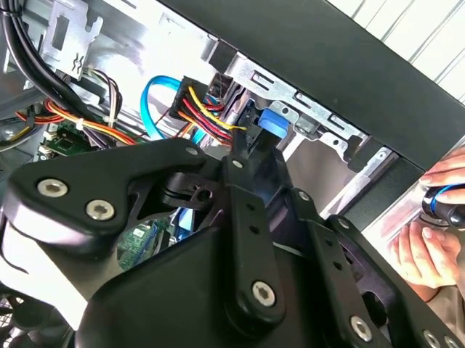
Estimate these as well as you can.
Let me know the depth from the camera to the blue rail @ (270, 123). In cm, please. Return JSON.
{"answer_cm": 15.5}

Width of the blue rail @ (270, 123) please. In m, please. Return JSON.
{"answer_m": 0.011}

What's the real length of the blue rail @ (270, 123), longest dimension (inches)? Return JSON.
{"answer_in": 0.7}

